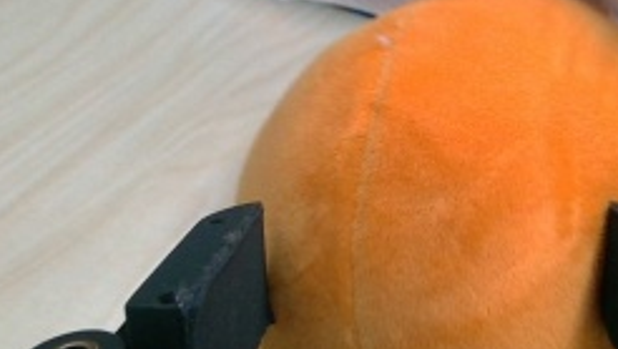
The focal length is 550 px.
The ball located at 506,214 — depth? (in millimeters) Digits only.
80
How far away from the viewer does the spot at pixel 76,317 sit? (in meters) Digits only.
0.174
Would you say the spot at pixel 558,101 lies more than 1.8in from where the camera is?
yes
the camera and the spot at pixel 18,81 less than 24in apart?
yes
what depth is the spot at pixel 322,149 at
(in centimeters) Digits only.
9.3
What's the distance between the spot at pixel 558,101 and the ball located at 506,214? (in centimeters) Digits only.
2.2
